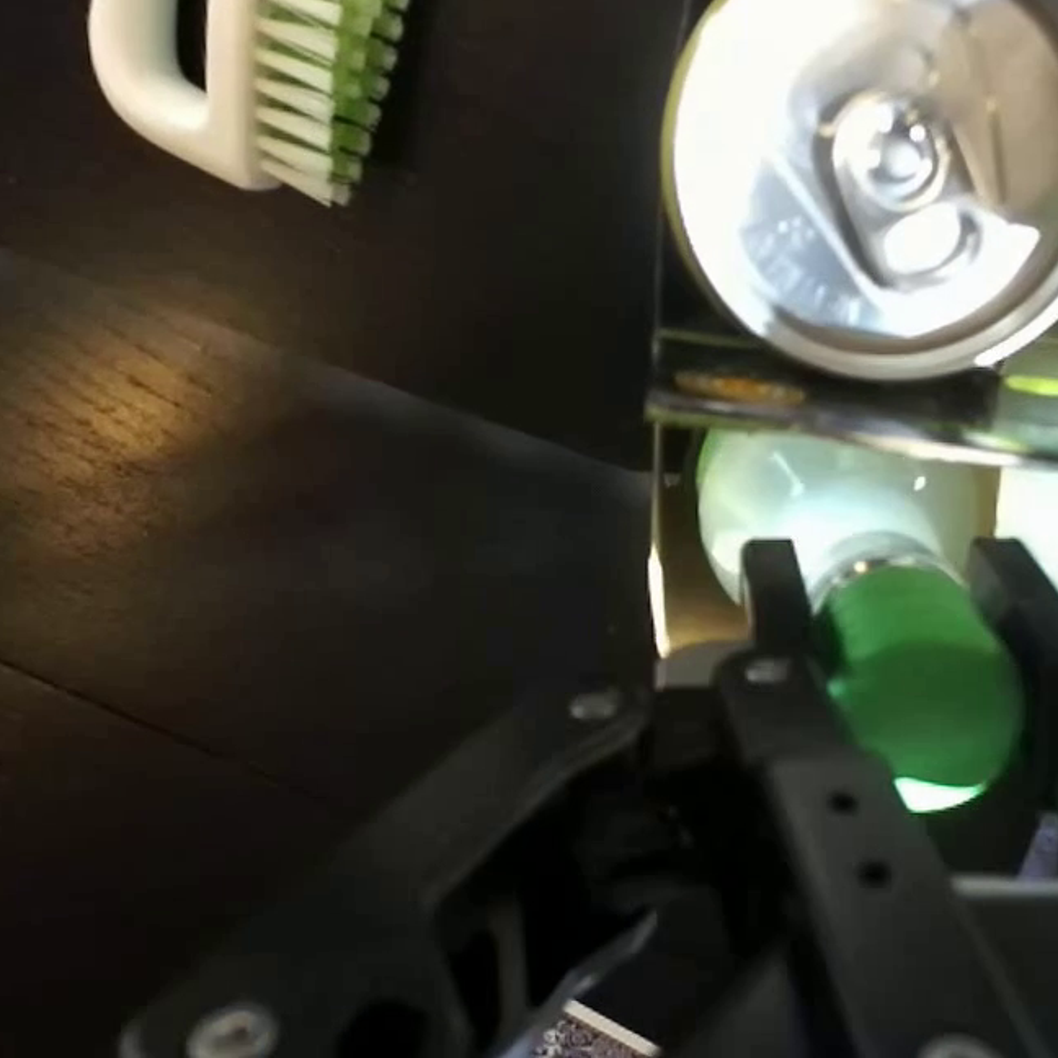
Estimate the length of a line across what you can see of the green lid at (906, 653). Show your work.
True size ≈ 2.9 cm
Opposite edges: (860, 577), (985, 785)
Size in the image = √((985 - 860)² + (785 - 577)²) = 243 px
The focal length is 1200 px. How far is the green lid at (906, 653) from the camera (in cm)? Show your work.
Depth = focal length × true size / size in the image = 1200 × 2.9 / 243 = 14.3 cm
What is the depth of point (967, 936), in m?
0.079
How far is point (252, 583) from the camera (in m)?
0.326
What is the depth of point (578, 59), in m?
0.283
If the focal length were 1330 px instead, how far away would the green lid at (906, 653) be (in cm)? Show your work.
Depth = focal length × true size / size in the image = 1330 × 2.9 / 243 = 15.9 cm
